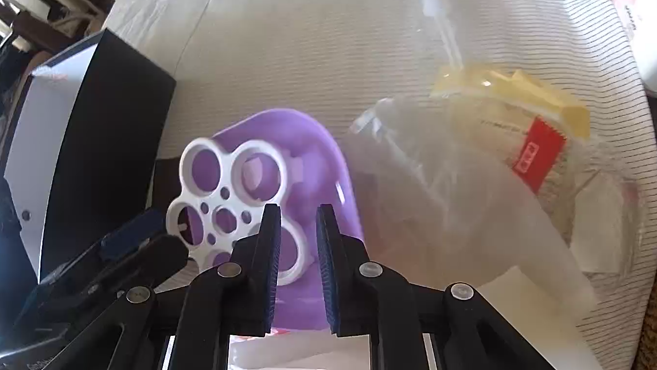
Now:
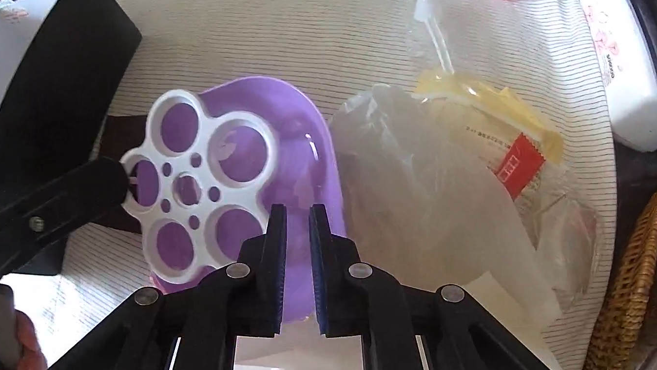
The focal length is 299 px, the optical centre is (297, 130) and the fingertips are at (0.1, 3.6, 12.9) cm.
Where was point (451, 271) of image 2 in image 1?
[480, 269]
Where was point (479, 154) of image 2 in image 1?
[497, 146]
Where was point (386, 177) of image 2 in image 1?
[400, 183]
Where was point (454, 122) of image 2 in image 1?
[469, 117]
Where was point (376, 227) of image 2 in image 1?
[401, 234]
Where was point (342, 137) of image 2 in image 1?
[356, 156]
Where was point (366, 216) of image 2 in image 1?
[391, 225]
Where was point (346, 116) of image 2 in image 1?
[356, 136]
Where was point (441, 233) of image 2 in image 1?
[463, 233]
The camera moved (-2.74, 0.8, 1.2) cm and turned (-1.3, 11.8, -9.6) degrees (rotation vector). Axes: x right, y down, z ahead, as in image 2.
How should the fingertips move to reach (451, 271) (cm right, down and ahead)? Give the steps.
Same point in image 1: (480, 269)
Lens distortion: significant, but it mostly cancels in the depth
Corrected for the turn = (480, 269) rotated by (1.3, -11.8, 9.6) degrees = (381, 270)
Disparity in x = 381 - 451 = -70 px
Pixels from centre = 381 - 297 = 84 px
Depth = (focal length * move right - pixels from centre * move ahead) / disparity = (299 * (-2.74) - 84 * 1.2) / (-70) = (-819.26 - 100.8) / (-70) = -920.06 / (-70) = 13.1 cm
Right of the camera ~ 8.2 cm
Down from the camera ~ 7.5 cm
Offset = (right, down, depth) - fingertips = (8.2, 7.5, 13.1) - (0.1, 3.6, 12.9) = (8.1, 3.9, 0.2) cm
Between the fingers? no
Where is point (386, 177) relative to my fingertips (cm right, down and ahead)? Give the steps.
Same point in image 1: (400, 183)
Lens distortion: small
Corrected for the turn = (400, 183) rotated by (1.3, -11.8, 9.6) degrees = (326, 184)
Disparity in x = 326 - 386 = -60 px
Pixels from centre = 326 - 297 = 29 px
Depth = (focal length * move right - pixels from centre * move ahead) / disparity = (299 * (-2.74) - 29 * 1.2) / (-60) = (-819.26 - 34.8) / (-60) = -854.06 / (-60) = 14.2 cm
Right of the camera ~ 4.4 cm
Down from the camera ~ 2.3 cm
Offset = (right, down, depth) - fingertips = (4.4, 2.3, 14.2) - (0.1, 3.6, 12.9) = (4.3, -1.3, 1.3) cm
Between the fingers? no
